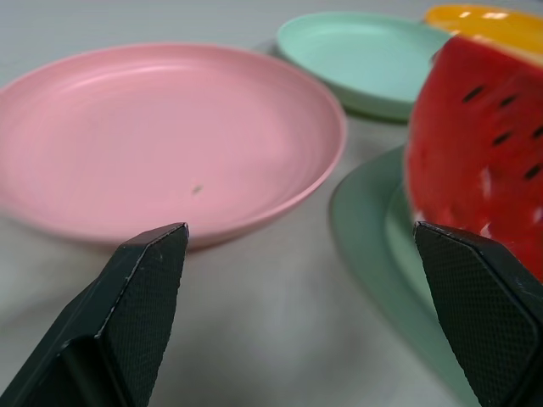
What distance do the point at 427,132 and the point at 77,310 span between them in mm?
142

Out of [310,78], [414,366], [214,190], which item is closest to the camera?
[414,366]

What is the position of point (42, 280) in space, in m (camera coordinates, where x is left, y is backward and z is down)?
(0.095, -0.137, 0.031)

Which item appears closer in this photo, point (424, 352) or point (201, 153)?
point (424, 352)

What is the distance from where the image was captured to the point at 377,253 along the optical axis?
154 millimetres

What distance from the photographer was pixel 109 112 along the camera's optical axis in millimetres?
221

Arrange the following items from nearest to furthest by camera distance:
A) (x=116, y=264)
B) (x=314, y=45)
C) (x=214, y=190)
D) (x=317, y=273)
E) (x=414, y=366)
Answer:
(x=116, y=264) → (x=414, y=366) → (x=317, y=273) → (x=214, y=190) → (x=314, y=45)

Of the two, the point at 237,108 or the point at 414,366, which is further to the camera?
the point at 237,108

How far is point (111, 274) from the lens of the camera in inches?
2.69

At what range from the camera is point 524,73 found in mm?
112

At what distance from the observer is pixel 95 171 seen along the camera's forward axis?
18.3 cm

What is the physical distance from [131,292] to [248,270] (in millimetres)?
85

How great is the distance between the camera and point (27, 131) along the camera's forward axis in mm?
191

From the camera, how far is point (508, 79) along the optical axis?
0.380 ft

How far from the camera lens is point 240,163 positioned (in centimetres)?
19.8

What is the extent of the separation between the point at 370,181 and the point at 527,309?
0.449 ft

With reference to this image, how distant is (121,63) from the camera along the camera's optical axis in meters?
0.242

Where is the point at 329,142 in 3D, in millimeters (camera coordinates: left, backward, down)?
(-33, -191, -35)

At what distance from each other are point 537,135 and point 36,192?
210 mm

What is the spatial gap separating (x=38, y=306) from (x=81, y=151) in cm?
9.7

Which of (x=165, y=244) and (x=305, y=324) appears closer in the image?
(x=165, y=244)

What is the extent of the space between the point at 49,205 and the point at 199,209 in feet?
0.231

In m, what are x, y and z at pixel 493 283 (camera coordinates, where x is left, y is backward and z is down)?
(-0.045, -0.067, 0.016)
